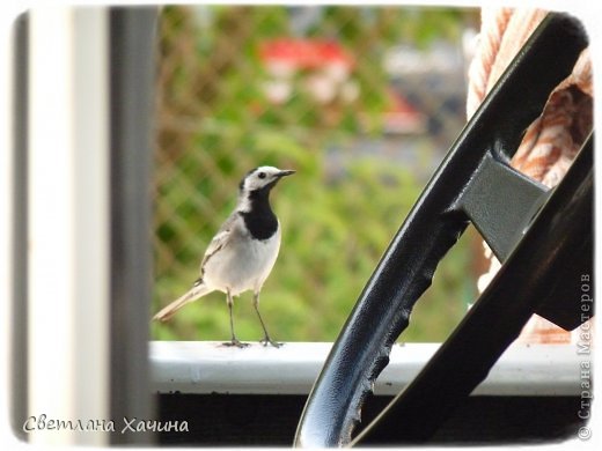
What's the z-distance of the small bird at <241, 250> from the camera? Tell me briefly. The small bird at <241, 250> sits about 1.22 metres away.
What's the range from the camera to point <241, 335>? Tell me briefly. I'd say 1.25 metres.
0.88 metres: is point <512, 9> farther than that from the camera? Yep
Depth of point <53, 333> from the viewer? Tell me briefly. Maybe 1.26 metres.
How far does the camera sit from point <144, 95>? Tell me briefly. The depth is 1.35 metres.
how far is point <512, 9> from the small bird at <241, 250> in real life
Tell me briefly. It's about 0.25 metres.
